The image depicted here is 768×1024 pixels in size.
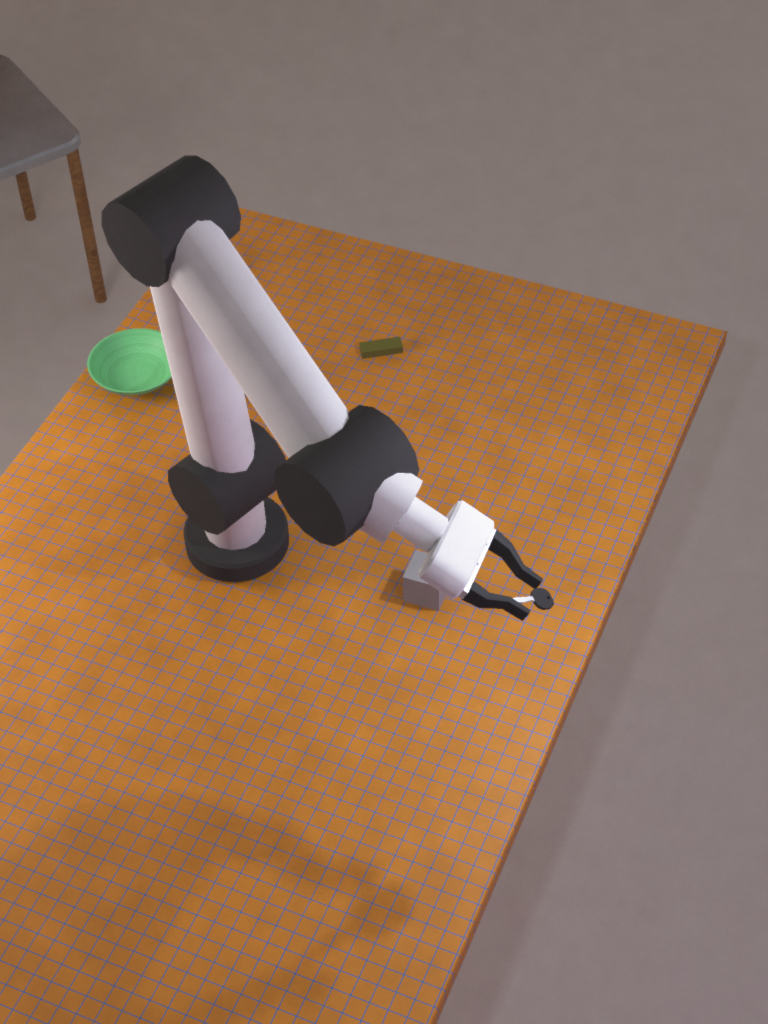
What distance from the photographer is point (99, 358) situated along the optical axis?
96.28 inches

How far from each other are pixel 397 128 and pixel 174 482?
248.7 centimetres

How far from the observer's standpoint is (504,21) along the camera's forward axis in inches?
185.56

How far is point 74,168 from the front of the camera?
365.4 centimetres

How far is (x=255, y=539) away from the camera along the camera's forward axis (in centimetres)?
217.6

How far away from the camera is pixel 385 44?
4.649 metres

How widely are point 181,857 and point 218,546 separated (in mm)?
440

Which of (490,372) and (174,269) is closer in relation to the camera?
(174,269)

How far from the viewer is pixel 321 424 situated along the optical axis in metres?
1.744

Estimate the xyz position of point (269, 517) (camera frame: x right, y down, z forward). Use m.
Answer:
(-0.152, 0.007, 2.209)

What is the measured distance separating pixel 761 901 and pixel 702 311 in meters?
1.524

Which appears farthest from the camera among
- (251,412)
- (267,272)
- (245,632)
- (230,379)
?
(267,272)

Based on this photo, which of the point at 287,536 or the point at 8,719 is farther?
the point at 287,536

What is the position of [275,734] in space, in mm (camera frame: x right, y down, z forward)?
(-131, 269, 2021)

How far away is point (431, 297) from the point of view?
2.551m

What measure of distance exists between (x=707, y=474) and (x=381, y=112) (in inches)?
59.12

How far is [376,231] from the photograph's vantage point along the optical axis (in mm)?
4099
